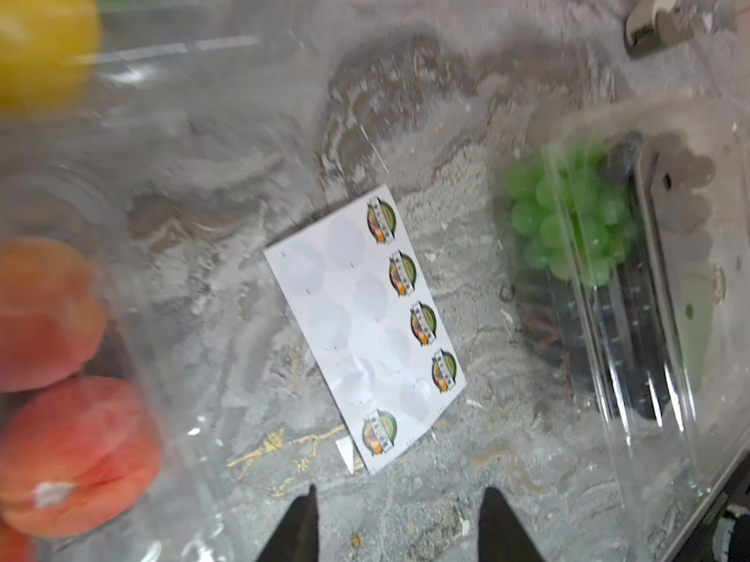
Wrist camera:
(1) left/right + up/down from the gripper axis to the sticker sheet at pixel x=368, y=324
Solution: Left by 1.5 cm and down by 4.4 cm.
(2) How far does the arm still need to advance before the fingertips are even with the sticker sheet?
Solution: Roughly 12.5 cm.
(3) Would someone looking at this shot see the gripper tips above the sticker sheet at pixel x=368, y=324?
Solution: No.
